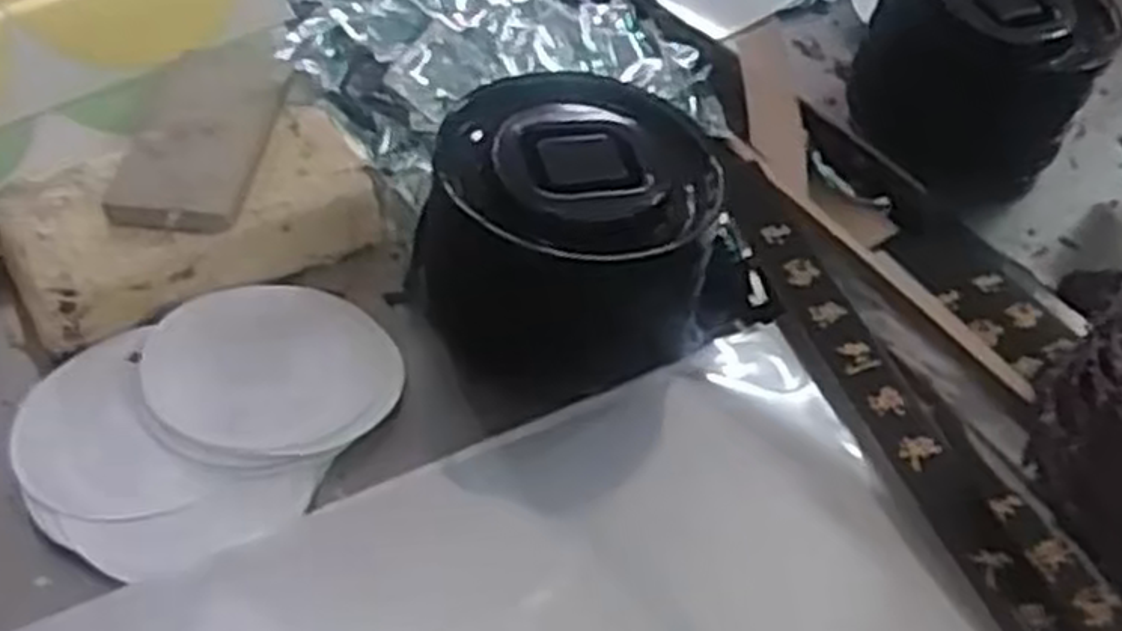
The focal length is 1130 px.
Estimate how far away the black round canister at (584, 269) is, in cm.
64.5
